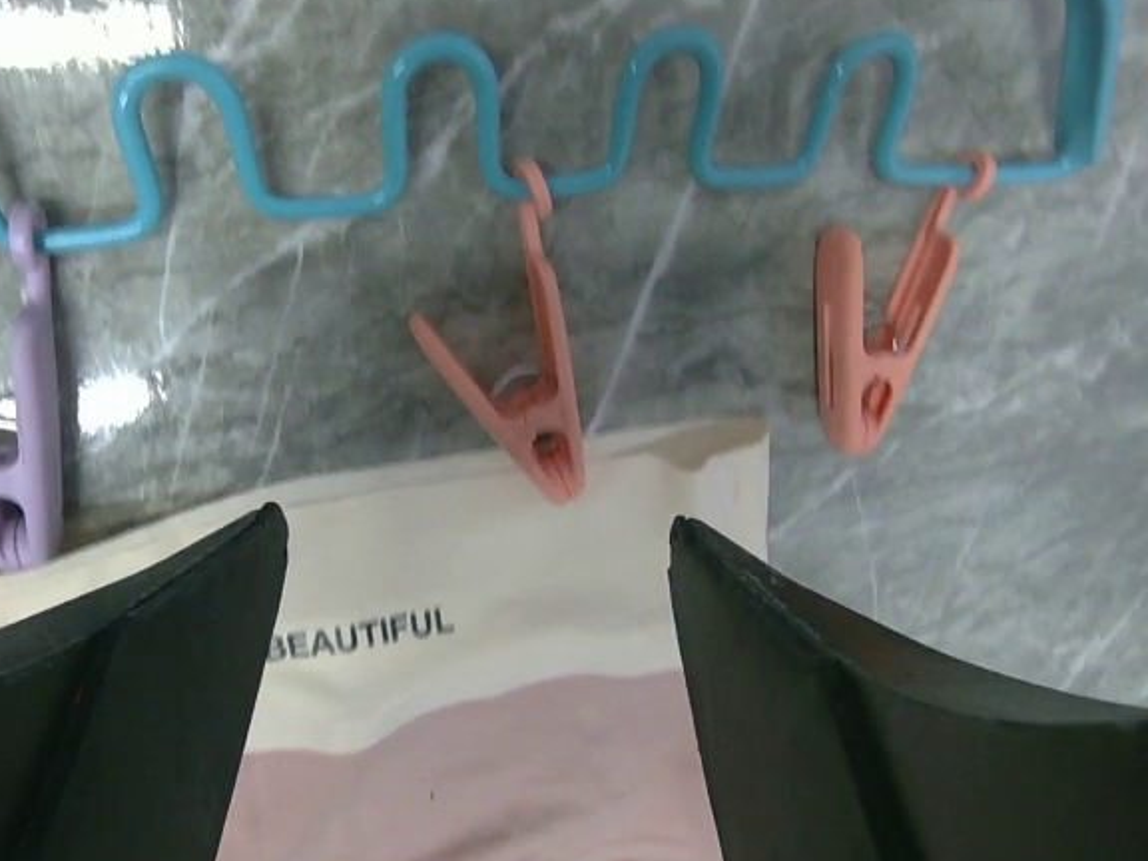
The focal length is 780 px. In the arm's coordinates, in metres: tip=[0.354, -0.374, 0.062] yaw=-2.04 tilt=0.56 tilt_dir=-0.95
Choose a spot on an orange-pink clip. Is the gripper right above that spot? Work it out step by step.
Orange-pink clip: at (535, 423)
Where the gripper would land: (430, 438)
Error right in the picture ~ 0.021 m
Error up in the picture ~ 0.009 m
Picture right, in the arm's axes = (cos(yaw), sin(yaw)) = (cos(-2.04), sin(-2.04)) = (-0.452, -0.892)
Picture up, in the arm's axes = (-sin(yaw), cos(yaw)) = (0.892, -0.452)
Move = error right * picture right + error up * picture up = 0.021 * (-0.452, -0.892) + 0.009 * (0.892, -0.452) = (-0.001, -0.023) m
Target = tip + move = (0.354, -0.374) + (-0.001, -0.023) = (0.353, -0.397) m
Distance to move = sqrt((-0.001)**2 + (-0.023)**2) = 0.023 m
Lined up (within 0.02 m)? 0.023 >= 0.02, so no
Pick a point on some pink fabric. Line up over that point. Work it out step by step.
Pink fabric: at (553, 796)
Where the gripper would land: (430, 438)
Error right in the picture ~ 0.036 m
Error up in the picture ~ -0.126 m
Picture right, in the arm's axes = (cos(yaw), sin(yaw)) = (cos(-2.04), sin(-2.04)) = (-0.452, -0.892)
Picture up, in the arm's axes = (-sin(yaw), cos(yaw)) = (0.892, -0.452)
Move = error right * picture right + error up * picture up = 0.036 * (-0.452, -0.892) + (-0.126) * (0.892, -0.452) = (-0.129, 0.025) m
Target = tip + move = (0.354, -0.374) + (-0.129, 0.025) = (0.225, -0.349) m
Distance to move = sqrt((-0.129)**2 + 0.025**2) = 0.131 m
Already lined up (within 0.02 m)? 0.131 >= 0.02, so no
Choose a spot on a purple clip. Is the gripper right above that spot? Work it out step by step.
Purple clip: at (2, 491)
Where the gripper would land: (430, 438)
Error right in the picture ~ -0.091 m
Error up in the picture ~ 0.002 m
Picture right, in the arm's axes = (cos(yaw), sin(yaw)) = (cos(-2.04), sin(-2.04)) = (-0.452, -0.892)
Picture up, in the arm's axes = (-sin(yaw), cos(yaw)) = (0.892, -0.452)
Move = error right * picture right + error up * picture up = -0.091 * (-0.452, -0.892) + 0.002 * (0.892, -0.452) = (0.043, 0.080) m
Target = tip + move = (0.354, -0.374) + (0.043, 0.080) = (0.397, -0.294) m
Distance to move = sqrt(0.043**2 + 0.080**2) = 0.091 m
Lined up (within 0.02 m)? 0.091 >= 0.02, so no
